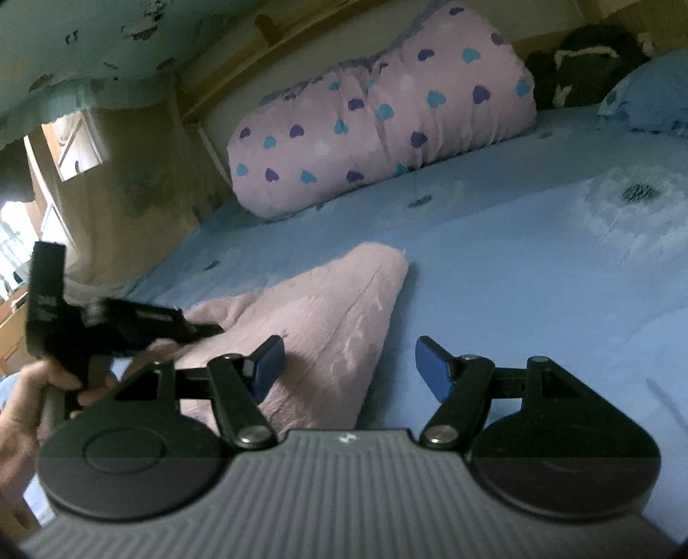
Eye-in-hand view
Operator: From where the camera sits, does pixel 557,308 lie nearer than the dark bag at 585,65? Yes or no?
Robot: yes
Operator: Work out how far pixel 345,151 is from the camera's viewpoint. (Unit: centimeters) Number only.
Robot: 75.7
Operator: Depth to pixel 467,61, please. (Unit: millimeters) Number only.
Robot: 569
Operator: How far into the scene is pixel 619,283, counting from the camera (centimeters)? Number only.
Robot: 17.8
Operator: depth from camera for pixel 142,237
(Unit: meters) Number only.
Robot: 1.138
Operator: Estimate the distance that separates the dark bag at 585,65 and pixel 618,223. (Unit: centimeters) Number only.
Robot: 85.4
